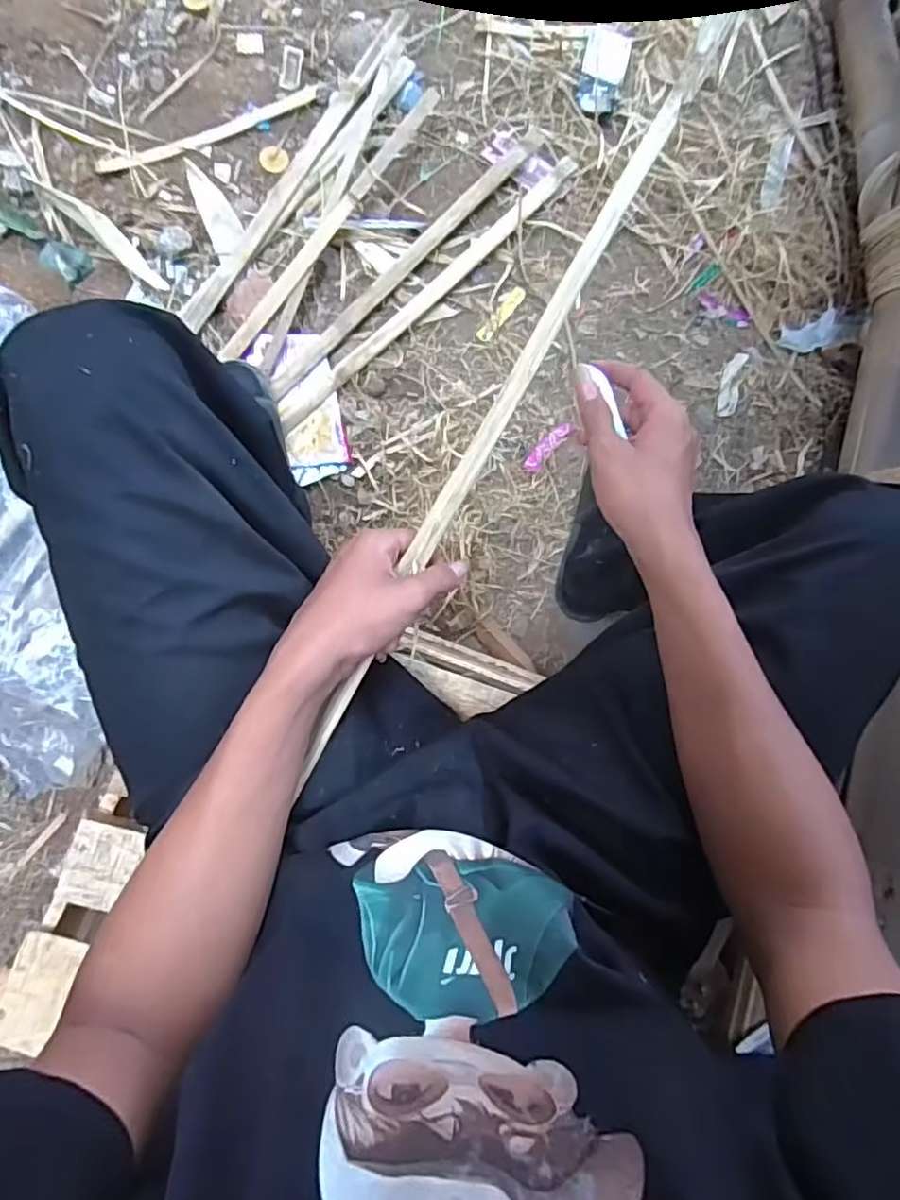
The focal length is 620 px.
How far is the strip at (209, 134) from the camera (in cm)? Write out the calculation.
Edges: (97, 173), (317, 95)
Actual size ≈ 30.9 cm
Apparent size = √((317 - 97)² + (173 - 95)²) = 233 px
Distance from the camera = focal length × actual size / apparent size = 620 × 30.9 / 233 = 82.2 cm
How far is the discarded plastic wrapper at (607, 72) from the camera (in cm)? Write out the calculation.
Edges: (613, 28), (592, 117)
Actual size ≈ 12.9 cm
Apparent size = √((613 - 592)² + (117 - 28)²) = 91 px
Distance from the camera = focal length × actual size / apparent size = 620 × 12.9 / 91 = 87.9 cm
